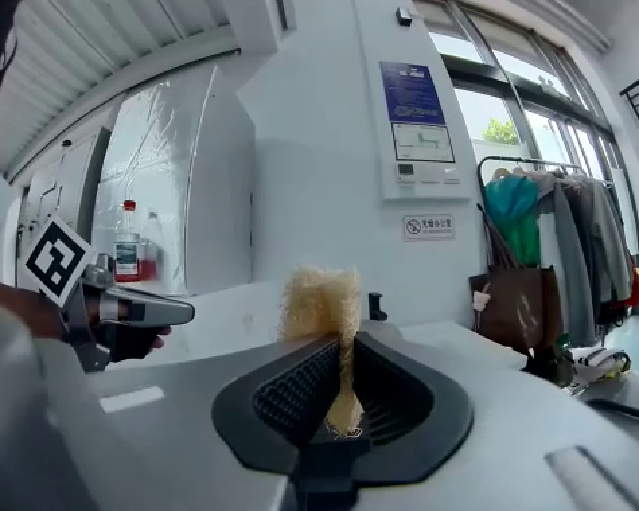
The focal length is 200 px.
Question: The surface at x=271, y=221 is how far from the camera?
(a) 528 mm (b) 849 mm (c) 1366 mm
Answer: b

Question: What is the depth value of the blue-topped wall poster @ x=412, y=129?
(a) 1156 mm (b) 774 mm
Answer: b

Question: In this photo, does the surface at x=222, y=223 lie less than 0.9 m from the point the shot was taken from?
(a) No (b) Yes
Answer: b

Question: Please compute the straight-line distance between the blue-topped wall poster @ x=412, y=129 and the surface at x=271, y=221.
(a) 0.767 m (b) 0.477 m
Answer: a

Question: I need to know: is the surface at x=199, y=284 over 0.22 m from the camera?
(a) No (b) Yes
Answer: b

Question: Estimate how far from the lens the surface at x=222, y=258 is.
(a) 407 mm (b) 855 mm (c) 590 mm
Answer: c

